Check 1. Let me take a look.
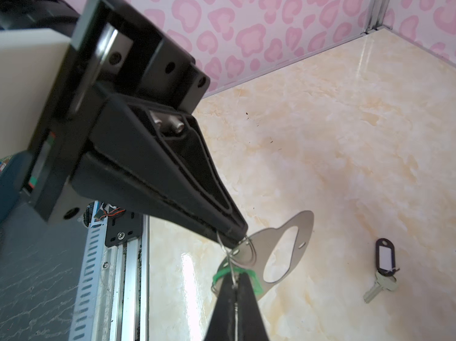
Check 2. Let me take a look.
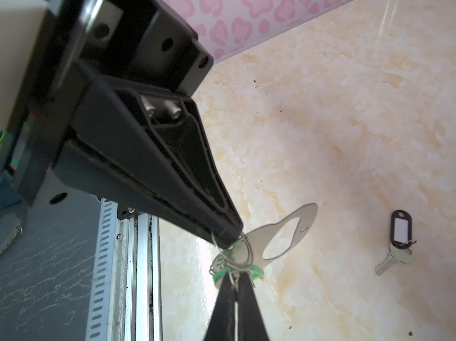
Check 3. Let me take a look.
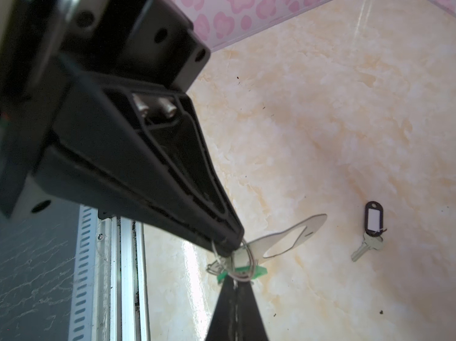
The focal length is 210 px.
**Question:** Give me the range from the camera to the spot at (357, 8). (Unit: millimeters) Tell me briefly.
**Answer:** 476mm, roughly.

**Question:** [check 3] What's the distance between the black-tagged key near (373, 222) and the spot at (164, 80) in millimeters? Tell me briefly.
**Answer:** 314mm

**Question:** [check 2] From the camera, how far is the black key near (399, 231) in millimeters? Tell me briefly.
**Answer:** Looks like 256mm.

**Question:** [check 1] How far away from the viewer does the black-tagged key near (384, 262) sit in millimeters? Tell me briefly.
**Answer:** Estimated at 271mm.

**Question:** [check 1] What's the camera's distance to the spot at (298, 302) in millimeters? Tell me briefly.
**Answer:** About 277mm from the camera.

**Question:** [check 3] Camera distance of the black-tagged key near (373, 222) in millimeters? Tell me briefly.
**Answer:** Depth: 279mm.

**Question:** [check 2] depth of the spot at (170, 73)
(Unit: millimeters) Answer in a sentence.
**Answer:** It's about 110mm away.

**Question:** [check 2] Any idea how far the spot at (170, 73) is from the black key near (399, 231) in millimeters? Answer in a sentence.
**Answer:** I get 316mm.

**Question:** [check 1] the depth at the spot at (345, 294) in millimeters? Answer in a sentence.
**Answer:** It's 267mm away.

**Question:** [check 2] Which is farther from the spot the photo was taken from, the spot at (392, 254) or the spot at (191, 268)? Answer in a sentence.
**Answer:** It's the spot at (191, 268).

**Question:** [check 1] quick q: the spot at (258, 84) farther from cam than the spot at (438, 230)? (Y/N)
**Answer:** Y

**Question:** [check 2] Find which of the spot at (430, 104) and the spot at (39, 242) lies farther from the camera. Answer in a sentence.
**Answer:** The spot at (39, 242) is deeper.

